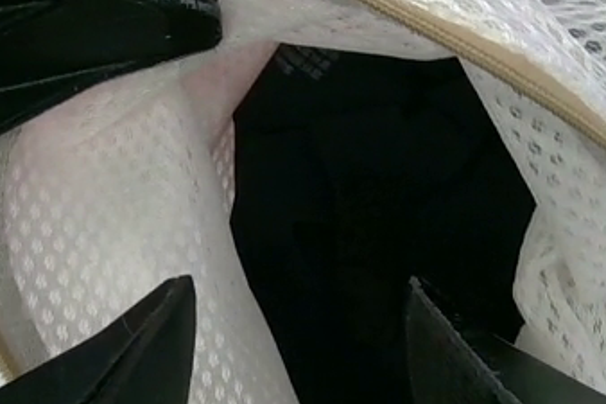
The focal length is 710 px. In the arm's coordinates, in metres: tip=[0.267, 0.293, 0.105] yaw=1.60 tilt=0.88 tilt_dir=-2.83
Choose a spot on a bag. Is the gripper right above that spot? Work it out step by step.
Bag: at (101, 202)
Going straight down, the gripper lands at: (389, 227)
Error right in the image ≈ -0.043 m
Error up in the image ≈ 0.014 m
Image right, in the arm's axes = (cos(yaw), sin(yaw)) = (cos(1.60), sin(1.60)) = (-0.029, 1.000)
Image up, in the arm's axes = (-sin(yaw), cos(yaw)) = (-1.000, -0.029)
Move = error right × image right + error up × image up = -0.043 × (-0.029, 1.000) + 0.014 × (-1.000, -0.029) = (-0.013, -0.043) m
New position = tip + move = (0.267, 0.293) + (-0.013, -0.043) = (0.254, 0.250) m
Length of the move = √((-0.013)² + (-0.043)²) = 0.045 m
Lined up (within 0.02 m)? 0.045 ≥ 0.02, so no
